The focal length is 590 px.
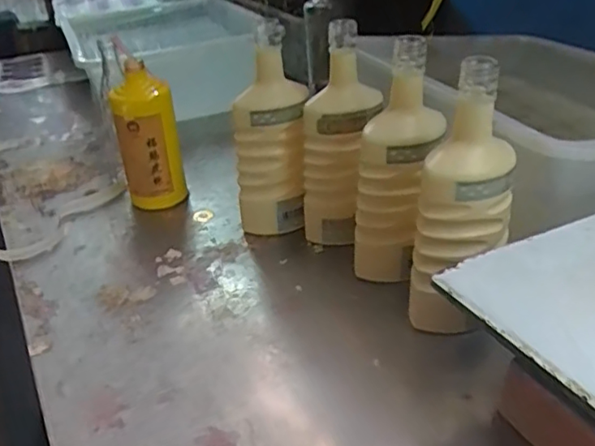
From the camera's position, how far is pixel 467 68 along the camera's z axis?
484 millimetres

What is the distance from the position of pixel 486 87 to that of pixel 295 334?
29.0 cm

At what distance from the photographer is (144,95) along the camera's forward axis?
2.223 feet

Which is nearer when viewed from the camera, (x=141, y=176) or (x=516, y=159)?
(x=516, y=159)

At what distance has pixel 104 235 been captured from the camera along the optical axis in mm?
726

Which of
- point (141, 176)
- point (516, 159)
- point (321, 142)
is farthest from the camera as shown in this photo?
point (141, 176)

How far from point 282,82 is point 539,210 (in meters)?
0.304

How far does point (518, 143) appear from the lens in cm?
53.6

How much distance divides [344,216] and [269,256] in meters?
0.103

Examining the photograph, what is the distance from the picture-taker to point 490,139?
0.502m

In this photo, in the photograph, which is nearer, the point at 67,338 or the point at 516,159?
the point at 516,159

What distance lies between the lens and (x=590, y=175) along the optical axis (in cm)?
54.7

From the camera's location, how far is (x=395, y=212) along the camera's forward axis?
596 millimetres

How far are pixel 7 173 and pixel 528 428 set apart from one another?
702 mm

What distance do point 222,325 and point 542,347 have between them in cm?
31.9

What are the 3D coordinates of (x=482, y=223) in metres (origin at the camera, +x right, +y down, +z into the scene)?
(0.162, 0.000, 0.516)

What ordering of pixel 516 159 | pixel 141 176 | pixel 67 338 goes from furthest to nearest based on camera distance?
pixel 141 176 > pixel 67 338 > pixel 516 159

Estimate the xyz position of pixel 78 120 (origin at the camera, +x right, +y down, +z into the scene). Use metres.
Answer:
(-0.366, -0.171, 0.982)

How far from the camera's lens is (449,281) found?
0.448 m

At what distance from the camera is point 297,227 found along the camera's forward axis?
2.432 feet

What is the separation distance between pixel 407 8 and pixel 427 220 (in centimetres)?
70.4

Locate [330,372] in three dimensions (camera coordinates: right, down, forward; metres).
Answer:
(0.031, 0.138, 0.543)

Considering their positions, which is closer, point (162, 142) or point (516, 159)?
point (516, 159)
